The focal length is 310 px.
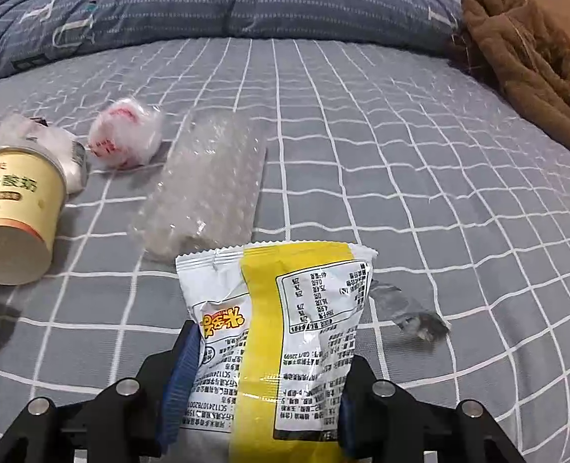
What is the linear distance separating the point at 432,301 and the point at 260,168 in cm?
15.3

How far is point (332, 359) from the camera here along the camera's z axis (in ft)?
0.319

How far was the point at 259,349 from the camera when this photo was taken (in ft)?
0.333

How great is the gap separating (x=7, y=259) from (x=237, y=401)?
0.164 meters

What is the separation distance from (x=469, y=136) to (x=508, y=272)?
21.3cm

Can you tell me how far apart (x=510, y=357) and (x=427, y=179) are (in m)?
0.170

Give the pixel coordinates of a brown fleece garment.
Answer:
(542, 78)

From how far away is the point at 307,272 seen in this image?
11.6cm

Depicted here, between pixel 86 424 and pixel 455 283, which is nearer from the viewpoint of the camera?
pixel 86 424

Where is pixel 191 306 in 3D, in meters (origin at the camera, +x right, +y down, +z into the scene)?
(-0.037, 0.030, 0.118)

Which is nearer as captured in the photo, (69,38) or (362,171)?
(362,171)

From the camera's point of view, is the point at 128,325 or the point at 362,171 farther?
the point at 362,171

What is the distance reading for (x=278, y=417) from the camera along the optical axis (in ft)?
0.271

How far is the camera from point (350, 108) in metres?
0.343

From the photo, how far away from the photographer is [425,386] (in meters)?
0.139

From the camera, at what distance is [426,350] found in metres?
0.154

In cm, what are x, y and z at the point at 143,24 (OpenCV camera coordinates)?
(-31.9, -50.1, 55.6)

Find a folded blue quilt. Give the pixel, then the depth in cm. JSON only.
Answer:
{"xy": [201, 3], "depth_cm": 54.1}

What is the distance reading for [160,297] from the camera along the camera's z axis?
0.159m
